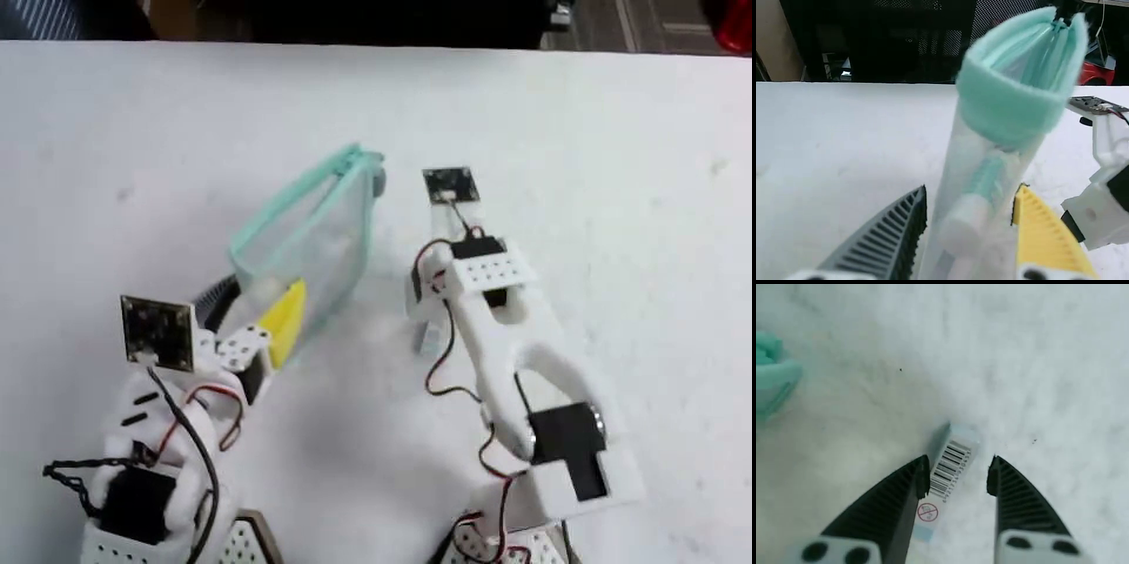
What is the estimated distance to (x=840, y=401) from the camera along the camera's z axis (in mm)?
152

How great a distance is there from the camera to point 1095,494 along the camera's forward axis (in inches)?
5.87

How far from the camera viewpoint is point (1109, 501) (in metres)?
0.150

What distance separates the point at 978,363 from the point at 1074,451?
0.233 feet

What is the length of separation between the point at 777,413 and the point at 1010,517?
0.471 feet

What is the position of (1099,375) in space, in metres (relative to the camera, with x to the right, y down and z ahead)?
(0.076, -0.025, 0.133)

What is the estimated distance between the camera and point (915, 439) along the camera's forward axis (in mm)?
154

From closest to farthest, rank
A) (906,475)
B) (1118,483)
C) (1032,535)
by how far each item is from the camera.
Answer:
1. (1032,535)
2. (906,475)
3. (1118,483)

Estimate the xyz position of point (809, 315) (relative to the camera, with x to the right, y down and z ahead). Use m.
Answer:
(-0.074, -0.058, 0.141)

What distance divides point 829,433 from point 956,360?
8.7cm

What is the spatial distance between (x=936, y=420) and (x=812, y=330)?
3.28 inches

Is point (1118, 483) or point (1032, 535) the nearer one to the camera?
point (1032, 535)

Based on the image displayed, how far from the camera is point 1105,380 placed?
0.133 metres

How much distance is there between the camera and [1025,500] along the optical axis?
10.1 centimetres

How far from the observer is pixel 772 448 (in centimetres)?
16.1

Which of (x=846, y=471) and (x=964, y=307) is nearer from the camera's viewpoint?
(x=964, y=307)

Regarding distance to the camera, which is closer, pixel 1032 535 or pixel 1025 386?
pixel 1032 535

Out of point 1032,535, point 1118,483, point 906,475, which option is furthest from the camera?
point 1118,483

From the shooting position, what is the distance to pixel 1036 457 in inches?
5.80

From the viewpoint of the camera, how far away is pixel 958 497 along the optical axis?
162mm

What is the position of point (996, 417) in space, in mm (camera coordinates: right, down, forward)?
(26, -4, 147)

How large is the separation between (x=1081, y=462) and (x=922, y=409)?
0.093m

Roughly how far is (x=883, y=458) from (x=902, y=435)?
1.9cm
